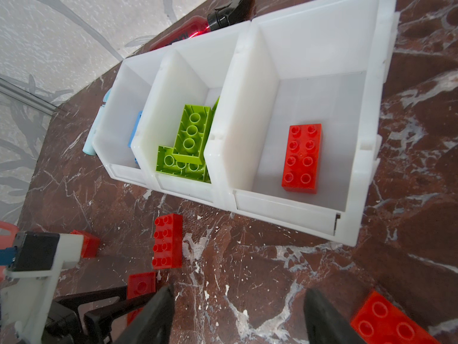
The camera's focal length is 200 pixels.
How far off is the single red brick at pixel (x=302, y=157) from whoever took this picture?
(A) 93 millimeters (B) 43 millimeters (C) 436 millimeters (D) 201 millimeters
D
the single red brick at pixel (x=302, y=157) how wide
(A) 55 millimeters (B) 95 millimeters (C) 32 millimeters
C
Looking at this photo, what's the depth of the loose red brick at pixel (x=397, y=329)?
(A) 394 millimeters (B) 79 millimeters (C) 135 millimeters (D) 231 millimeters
C
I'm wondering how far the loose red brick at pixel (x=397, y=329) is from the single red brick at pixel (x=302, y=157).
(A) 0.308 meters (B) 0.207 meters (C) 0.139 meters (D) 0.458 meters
C
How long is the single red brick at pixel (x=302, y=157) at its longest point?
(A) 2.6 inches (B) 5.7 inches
A
